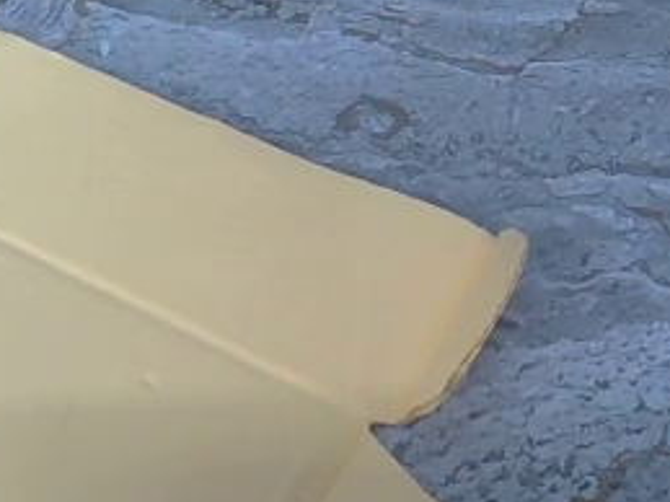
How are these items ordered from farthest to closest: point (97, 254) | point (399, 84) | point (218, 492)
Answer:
1. point (399, 84)
2. point (97, 254)
3. point (218, 492)

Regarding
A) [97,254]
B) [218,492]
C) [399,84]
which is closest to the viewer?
[218,492]

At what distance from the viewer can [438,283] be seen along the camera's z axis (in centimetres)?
18.0

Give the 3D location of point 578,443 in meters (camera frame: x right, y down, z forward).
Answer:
(0.039, 0.031, 0.161)

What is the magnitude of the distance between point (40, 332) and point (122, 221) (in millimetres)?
26

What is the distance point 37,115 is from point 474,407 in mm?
108

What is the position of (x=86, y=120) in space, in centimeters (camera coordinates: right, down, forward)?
(-5.0, -2.7, 20.7)

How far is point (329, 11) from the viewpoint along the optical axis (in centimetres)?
22.2

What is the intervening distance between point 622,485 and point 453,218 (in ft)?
0.188

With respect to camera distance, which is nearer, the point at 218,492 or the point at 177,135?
the point at 218,492

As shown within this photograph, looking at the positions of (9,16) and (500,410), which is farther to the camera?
(9,16)

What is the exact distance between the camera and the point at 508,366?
0.170 m

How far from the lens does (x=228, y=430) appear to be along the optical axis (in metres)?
0.166

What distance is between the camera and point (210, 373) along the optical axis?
172mm

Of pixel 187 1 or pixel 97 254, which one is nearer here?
pixel 97 254

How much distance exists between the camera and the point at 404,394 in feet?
0.551

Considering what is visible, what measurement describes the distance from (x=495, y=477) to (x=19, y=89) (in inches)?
4.98

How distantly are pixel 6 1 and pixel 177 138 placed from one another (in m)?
0.060

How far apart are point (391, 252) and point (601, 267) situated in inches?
1.49

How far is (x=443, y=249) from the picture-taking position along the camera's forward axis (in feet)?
0.604

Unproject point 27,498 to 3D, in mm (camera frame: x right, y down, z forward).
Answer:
(-48, 39, 162)

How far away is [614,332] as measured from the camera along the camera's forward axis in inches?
6.78

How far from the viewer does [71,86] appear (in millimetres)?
213
